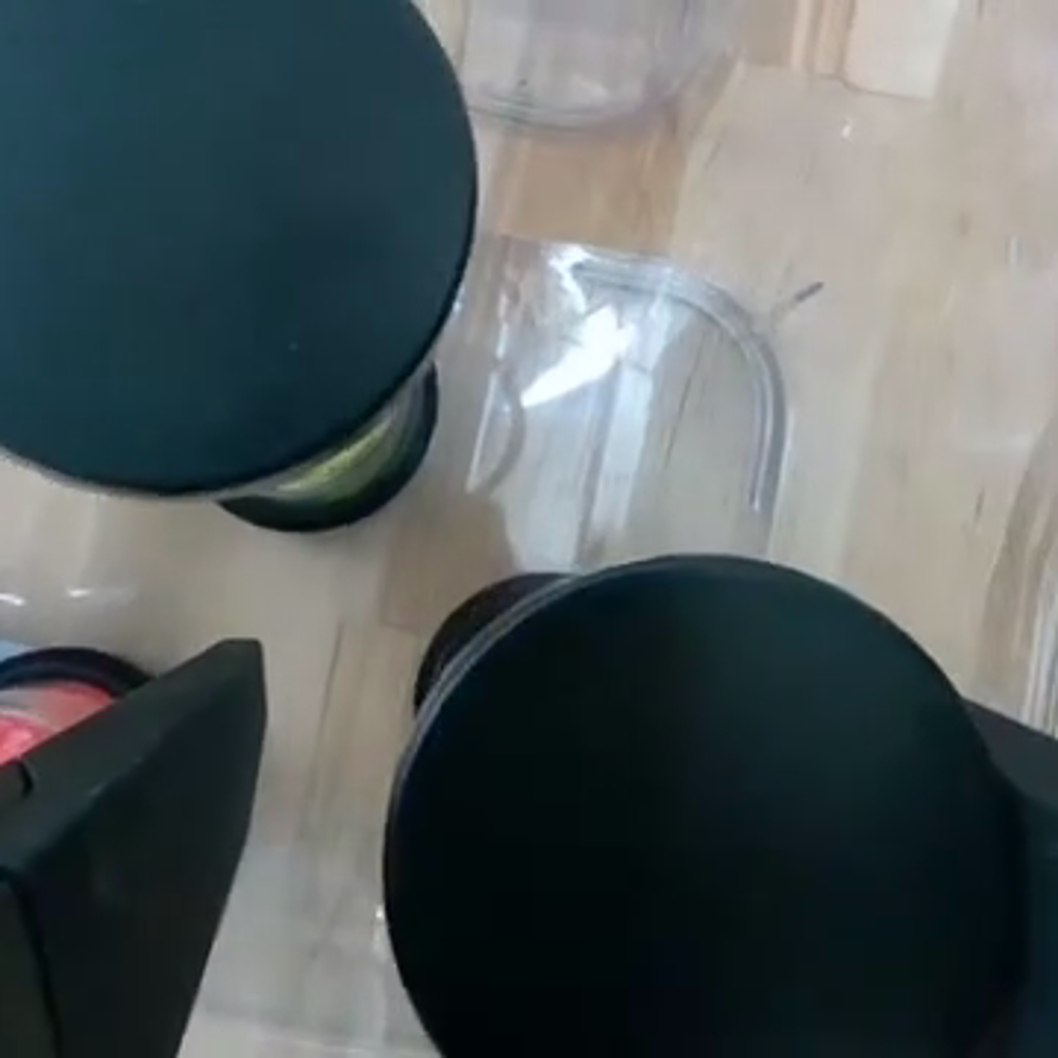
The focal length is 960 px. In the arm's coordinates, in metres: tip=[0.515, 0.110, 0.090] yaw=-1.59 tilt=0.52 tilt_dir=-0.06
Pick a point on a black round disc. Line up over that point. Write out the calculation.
Black round disc: at (706, 877)
Where the gripper would land: (535, 703)
Offset right in the image: about 0.007 m
Offset up in the image: about -0.013 m
Image right, in the arm's axes = (cos(yaw), sin(yaw)) = (cos(-1.59), sin(-1.59)) = (-0.019, -1.000)
Image up, in the arm's axes = (-sin(yaw), cos(yaw)) = (1.000, -0.019)
Move = offset right * image right + offset up * image up = 0.007 * (-0.019, -1.000) + (-0.013) * (1.000, -0.019) = (-0.013, -0.007) m
New position = tip + move = (0.515, 0.110) + (-0.013, -0.007) = (0.502, 0.103) m
Length of the move = sqrt((-0.013)^2 + (-0.007)^2) = 0.015 m
Lined up to begin with (within 0.02 m)? 0.015 < 0.02, so yes
